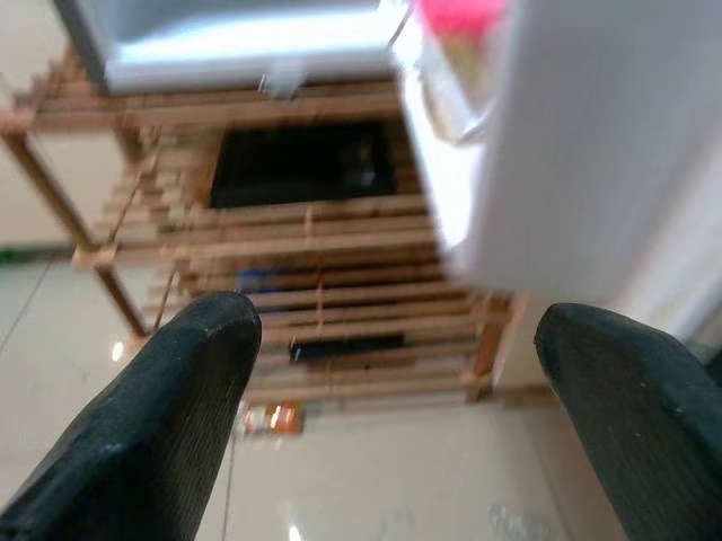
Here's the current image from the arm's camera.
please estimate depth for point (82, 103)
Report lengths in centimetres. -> Close to 47.8 centimetres.
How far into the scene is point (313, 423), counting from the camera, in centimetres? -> About 82.2 centimetres.
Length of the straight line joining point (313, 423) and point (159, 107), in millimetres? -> Just about 574 millimetres.
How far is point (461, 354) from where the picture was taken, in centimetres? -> It's 88.0 centimetres away.
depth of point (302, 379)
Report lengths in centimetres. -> Close to 87.0 centimetres.
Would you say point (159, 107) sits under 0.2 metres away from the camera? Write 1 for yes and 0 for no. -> 0
